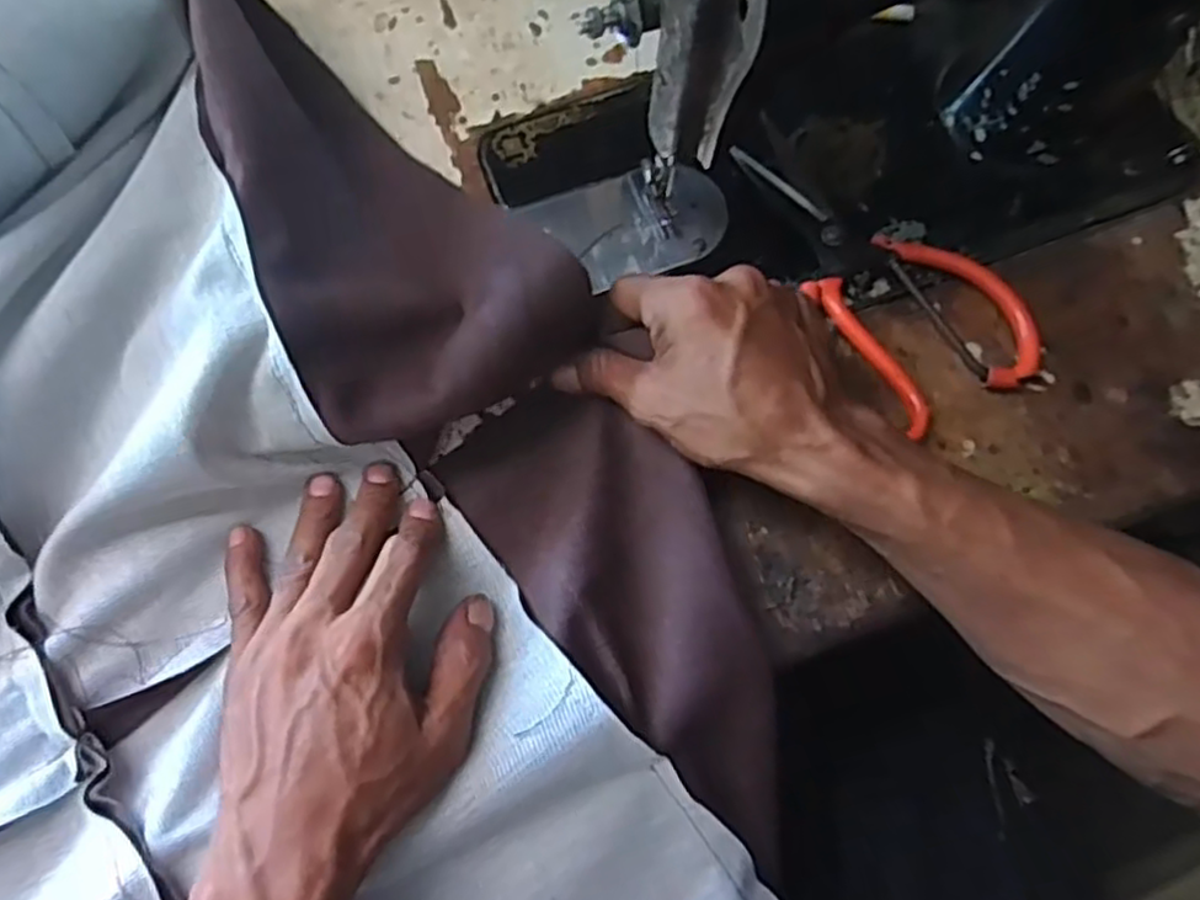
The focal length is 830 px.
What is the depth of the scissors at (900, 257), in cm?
44.1
